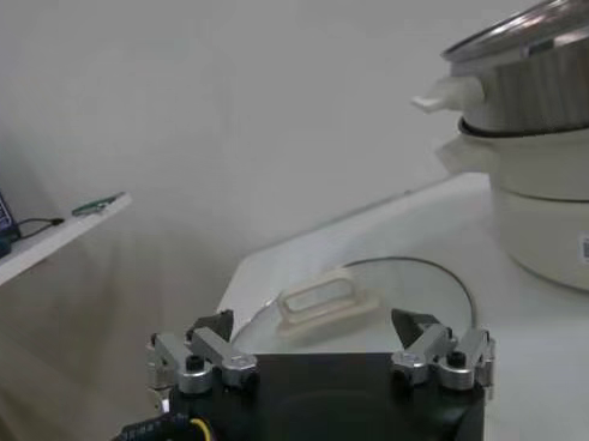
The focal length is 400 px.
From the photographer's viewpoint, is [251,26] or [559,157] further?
[251,26]

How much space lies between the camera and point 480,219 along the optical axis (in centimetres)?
51.9

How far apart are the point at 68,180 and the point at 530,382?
83.4 centimetres

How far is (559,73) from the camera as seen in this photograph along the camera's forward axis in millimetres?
256

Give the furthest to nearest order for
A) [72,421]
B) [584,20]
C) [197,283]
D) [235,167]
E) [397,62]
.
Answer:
[72,421] > [197,283] > [235,167] > [397,62] > [584,20]

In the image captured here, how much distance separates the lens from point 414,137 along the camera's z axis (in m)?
0.69

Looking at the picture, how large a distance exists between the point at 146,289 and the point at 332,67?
59.5 centimetres

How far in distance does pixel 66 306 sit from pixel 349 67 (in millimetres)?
803

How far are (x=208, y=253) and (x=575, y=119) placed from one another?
67.6 cm

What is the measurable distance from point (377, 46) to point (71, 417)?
1.15 metres

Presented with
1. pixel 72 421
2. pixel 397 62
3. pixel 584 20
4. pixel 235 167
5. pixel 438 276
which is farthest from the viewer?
pixel 72 421

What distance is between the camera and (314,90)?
0.68 meters

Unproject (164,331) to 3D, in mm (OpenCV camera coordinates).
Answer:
(-296, 253, 892)

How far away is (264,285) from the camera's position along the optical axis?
624 millimetres

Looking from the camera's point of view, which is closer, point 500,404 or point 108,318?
point 500,404

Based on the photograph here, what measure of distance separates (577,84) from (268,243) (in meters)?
0.61

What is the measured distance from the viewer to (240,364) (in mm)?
155

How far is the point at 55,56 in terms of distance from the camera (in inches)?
28.02

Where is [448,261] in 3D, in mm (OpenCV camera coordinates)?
(177, 48, 458)

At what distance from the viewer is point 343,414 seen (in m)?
0.13

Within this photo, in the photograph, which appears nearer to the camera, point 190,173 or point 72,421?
point 190,173

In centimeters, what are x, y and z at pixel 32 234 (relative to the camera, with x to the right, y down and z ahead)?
(-47.1, 2.5, 70.0)

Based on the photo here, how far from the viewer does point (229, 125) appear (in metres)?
0.72
